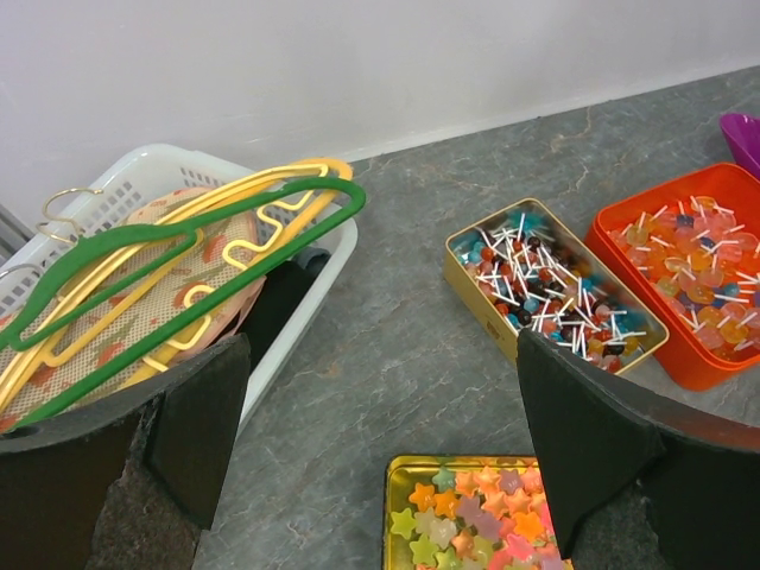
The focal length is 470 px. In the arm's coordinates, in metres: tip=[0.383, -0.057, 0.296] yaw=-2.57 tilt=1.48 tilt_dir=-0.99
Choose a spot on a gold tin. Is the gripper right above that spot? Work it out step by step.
Gold tin: at (407, 469)
Where the gripper would land: (407, 501)
Error right in the picture ≈ 0.001 m
Error up in the picture ≈ 0.024 m
Picture right, in the arm's axes = (cos(yaw), sin(yaw)) = (cos(-2.57), sin(-2.57)) = (-0.841, -0.541)
Picture up, in the arm's axes = (-sin(yaw), cos(yaw)) = (0.541, -0.841)
Move = error right × picture right + error up × picture up = 0.001 × (-0.841, -0.541) + 0.024 × (0.541, -0.841) = (0.012, -0.021) m
New position = tip + move = (0.383, -0.057) + (0.012, -0.021) = (0.395, -0.078) m
Length of the move = √(0.012² + (-0.021)²) = 0.024 m
Lined up (within 0.02 m)? 0.024 ≥ 0.02, so no
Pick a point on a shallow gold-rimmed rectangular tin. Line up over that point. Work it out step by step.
Shallow gold-rimmed rectangular tin: at (455, 272)
Where the gripper would land: (407, 501)
Error right in the picture ≈ 0.054 m
Error up in the picture ≈ 0.203 m
Picture right, in the arm's axes = (cos(yaw), sin(yaw)) = (cos(-2.57), sin(-2.57)) = (-0.841, -0.541)
Picture up, in the arm's axes = (-sin(yaw), cos(yaw)) = (0.541, -0.841)
Move = error right × picture right + error up × picture up = 0.054 × (-0.841, -0.541) + 0.203 × (0.541, -0.841) = (0.064, -0.200) m
New position = tip + move = (0.383, -0.057) + (0.064, -0.200) = (0.447, -0.257) m
Length of the move = √(0.064² + (-0.200)²) = 0.210 m
Lined up already (within 0.02 m)? 0.210 ≥ 0.02, so no
